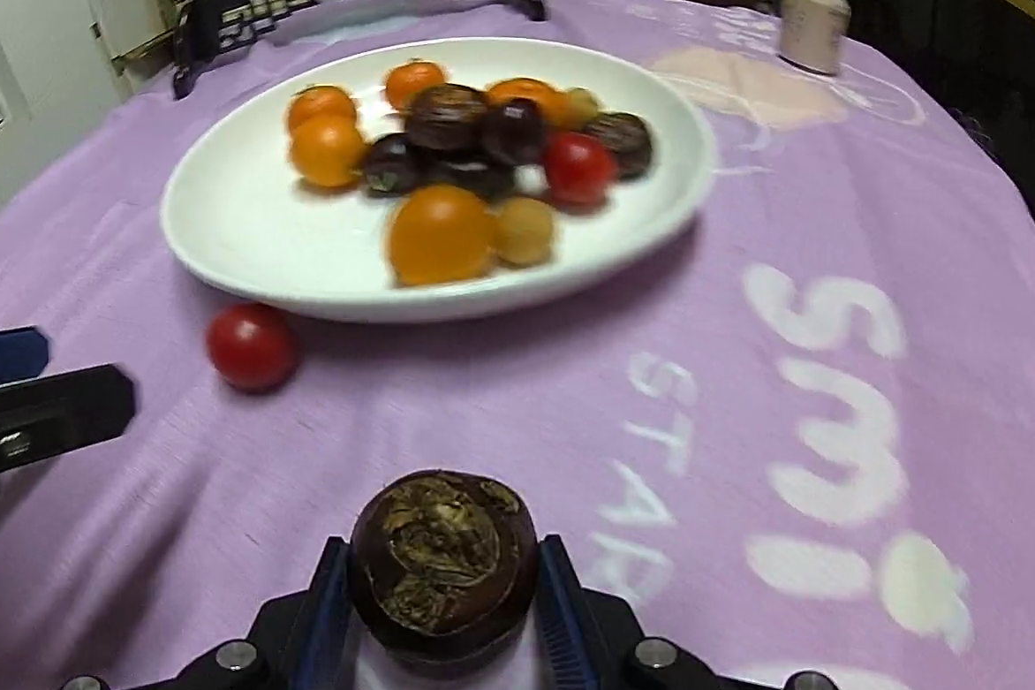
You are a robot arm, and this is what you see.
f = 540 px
<question>how wide the dark fruit located at (x=443, y=572) is (meters)?</question>
<answer>0.039 meters</answer>
<question>Range to the dark fruit located at (x=443, y=572) (meters)?</question>
<answer>0.104 meters</answer>
